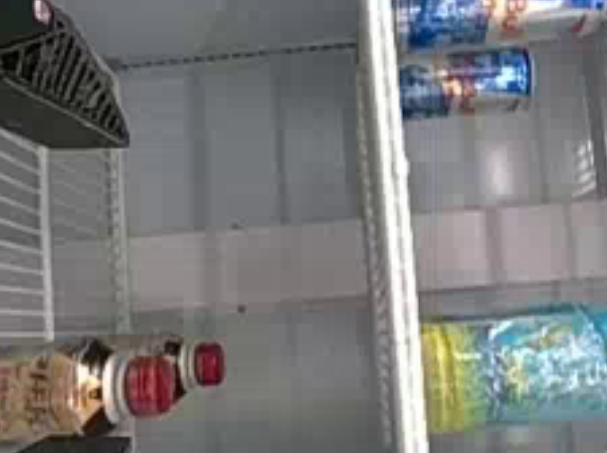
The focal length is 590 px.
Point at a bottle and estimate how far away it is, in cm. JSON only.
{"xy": [557, 365], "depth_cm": 33.4}
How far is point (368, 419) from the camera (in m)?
0.658
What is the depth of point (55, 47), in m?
0.142
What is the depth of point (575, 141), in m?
0.661
